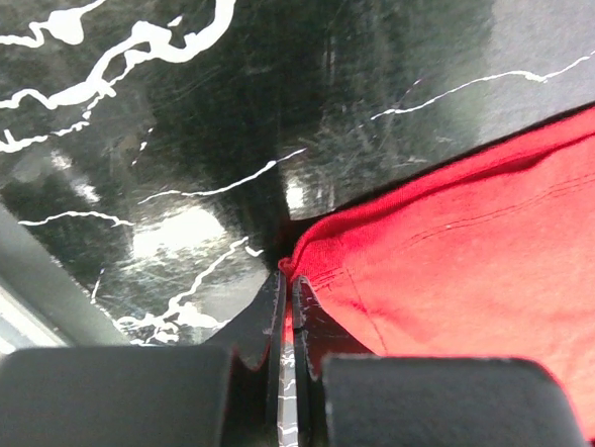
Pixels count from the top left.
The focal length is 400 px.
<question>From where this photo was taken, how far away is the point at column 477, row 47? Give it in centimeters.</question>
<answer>About 11.4 centimeters from the camera.</answer>
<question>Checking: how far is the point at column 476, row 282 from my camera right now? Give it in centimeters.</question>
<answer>Approximately 17.1 centimeters.</answer>
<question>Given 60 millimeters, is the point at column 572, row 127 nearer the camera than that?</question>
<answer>No</answer>
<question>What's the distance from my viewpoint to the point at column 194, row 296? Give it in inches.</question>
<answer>The depth is 6.1 inches.</answer>
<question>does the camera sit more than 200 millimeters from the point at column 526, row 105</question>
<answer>No</answer>
